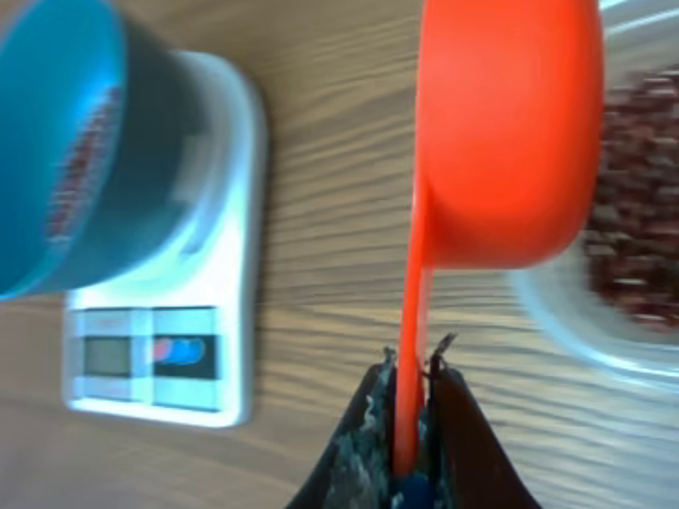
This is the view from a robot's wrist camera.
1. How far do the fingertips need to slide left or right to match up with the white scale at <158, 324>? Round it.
Left 16 cm
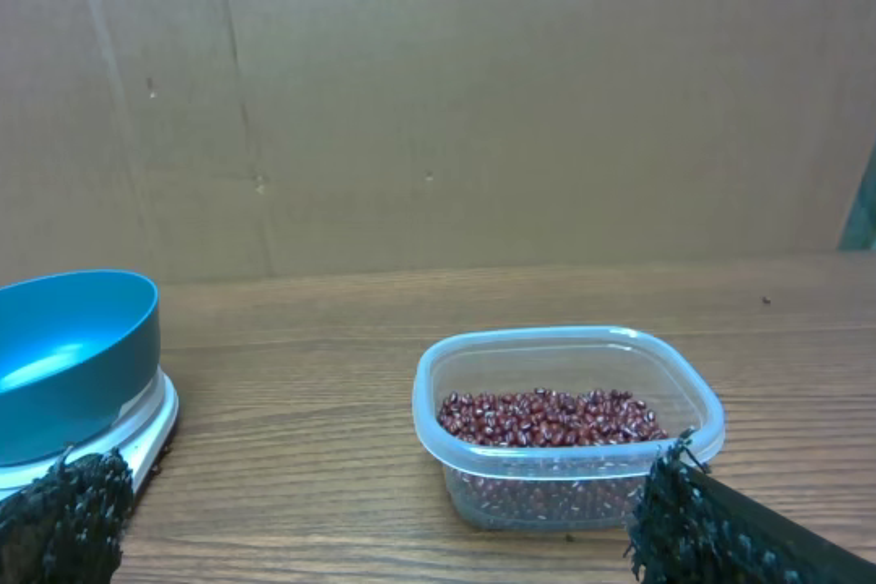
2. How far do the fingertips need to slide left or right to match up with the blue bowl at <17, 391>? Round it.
Left 20 cm
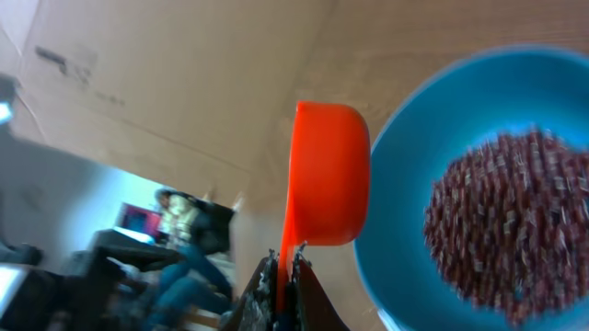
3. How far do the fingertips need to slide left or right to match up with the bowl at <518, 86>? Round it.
Right 13 cm
